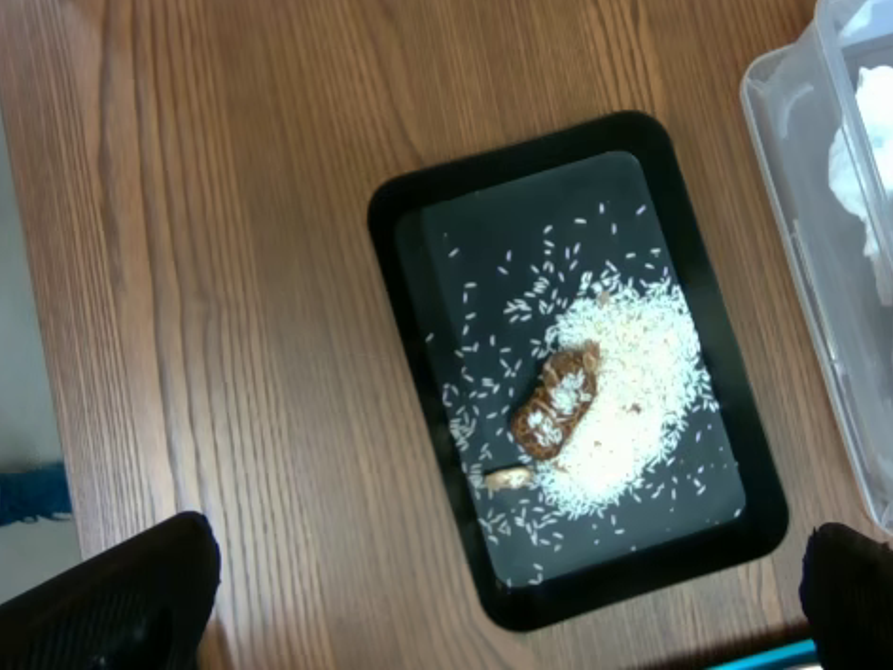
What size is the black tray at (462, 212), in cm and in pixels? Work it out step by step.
Real size ≈ 28.7 cm
Edges: (510, 148), (644, 591)
Apparent size = sqrt((644 - 510)^2 + (591 - 148)^2) = 463 px
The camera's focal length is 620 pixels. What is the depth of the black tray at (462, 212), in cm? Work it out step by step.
Depth = focal length * real size / apparent size = 620 * 28.7 / 463 = 38.4 cm
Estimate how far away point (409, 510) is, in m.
0.388
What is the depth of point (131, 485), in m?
0.385
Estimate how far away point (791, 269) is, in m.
0.399
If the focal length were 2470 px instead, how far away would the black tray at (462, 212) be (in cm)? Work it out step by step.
Depth = focal length * real size / apparent size = 2470 * 28.7 / 463 = 153.1 cm
